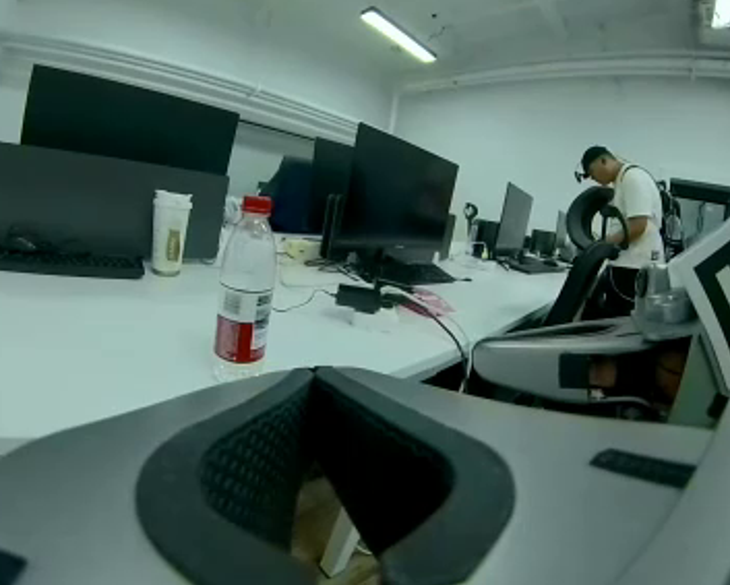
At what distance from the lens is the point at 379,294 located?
0.645 meters

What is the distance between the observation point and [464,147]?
3926mm

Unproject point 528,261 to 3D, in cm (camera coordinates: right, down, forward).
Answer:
(119.0, -18.7, 221.3)

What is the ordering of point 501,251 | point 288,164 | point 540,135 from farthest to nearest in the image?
point 540,135 > point 501,251 > point 288,164

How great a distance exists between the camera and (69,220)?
49.8 centimetres

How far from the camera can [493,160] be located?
146.89 inches

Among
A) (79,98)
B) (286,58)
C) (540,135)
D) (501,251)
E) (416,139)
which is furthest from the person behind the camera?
(416,139)

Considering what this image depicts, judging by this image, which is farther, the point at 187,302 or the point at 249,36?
the point at 249,36

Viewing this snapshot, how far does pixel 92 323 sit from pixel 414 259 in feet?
4.001

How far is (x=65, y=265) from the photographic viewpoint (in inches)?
17.89

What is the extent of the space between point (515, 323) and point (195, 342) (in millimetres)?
817

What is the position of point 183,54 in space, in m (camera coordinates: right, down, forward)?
(-1.806, -2.387, 2.210)

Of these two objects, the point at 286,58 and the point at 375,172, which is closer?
the point at 375,172

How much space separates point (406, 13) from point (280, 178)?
10.393ft

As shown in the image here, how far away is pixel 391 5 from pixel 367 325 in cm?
396.5

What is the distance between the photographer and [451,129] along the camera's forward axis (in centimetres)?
398.4

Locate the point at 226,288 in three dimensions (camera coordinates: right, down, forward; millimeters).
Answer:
(-151, 0, 322)

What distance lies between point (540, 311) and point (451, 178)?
607 mm

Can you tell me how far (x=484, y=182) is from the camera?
12.580 ft

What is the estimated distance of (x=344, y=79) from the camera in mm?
3642

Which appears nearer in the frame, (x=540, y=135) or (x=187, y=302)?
(x=187, y=302)

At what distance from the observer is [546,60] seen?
118.91 inches

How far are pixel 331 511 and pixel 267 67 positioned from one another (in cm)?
399.1
